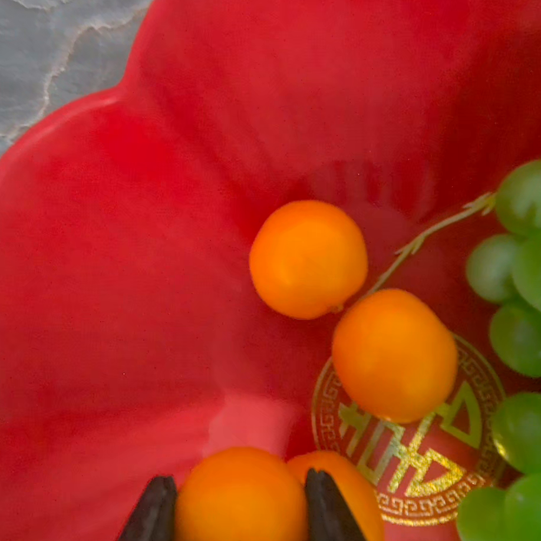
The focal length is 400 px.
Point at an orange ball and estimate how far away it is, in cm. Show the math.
Pixel: (307, 249)
Edges: (265, 302), (350, 217)
Span in pixels = √((350 − 265)² + (302 − 217)²) = 120 px
Actual span ≈ 3.2 cm
Depth = focal length × actual span / span in pixels = 400 × 3.2 / 120 = 10.7 cm
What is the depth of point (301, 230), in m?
0.106
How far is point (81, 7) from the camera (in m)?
0.152
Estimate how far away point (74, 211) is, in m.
0.106
